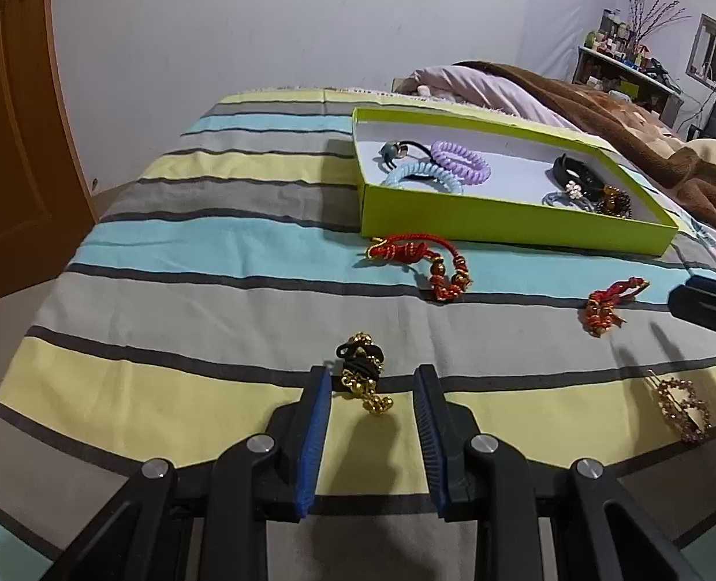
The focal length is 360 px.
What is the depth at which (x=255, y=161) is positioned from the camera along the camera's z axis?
0.265m

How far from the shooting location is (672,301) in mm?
139

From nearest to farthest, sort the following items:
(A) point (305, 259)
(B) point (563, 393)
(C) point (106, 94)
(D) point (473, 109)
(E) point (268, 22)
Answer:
(B) point (563, 393), (A) point (305, 259), (D) point (473, 109), (C) point (106, 94), (E) point (268, 22)

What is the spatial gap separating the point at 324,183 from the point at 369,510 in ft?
0.689

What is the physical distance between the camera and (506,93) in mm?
570

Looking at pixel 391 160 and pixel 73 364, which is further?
pixel 391 160

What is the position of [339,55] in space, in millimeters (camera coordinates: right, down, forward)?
(-77, -877, 1115)

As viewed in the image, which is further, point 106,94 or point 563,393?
point 106,94

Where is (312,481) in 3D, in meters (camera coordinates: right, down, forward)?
(-0.012, 0.047, 0.079)

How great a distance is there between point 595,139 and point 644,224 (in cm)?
32.2

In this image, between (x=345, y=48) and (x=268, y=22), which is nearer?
(x=268, y=22)

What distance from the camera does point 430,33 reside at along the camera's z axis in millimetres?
1193

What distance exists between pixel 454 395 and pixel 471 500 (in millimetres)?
79

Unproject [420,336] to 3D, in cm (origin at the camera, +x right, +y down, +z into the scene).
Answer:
(2.9, 2.1, 16.2)

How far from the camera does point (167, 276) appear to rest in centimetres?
17.4

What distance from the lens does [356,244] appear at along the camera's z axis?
20.3 centimetres

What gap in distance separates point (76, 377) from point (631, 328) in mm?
309

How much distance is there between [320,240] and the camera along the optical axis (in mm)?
201

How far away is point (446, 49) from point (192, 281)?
161.2 centimetres

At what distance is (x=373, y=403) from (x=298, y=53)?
128.7 cm

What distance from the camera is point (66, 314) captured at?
147 millimetres

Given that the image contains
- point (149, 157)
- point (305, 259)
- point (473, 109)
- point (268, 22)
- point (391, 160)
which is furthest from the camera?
point (149, 157)

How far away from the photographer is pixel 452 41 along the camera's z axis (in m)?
1.263
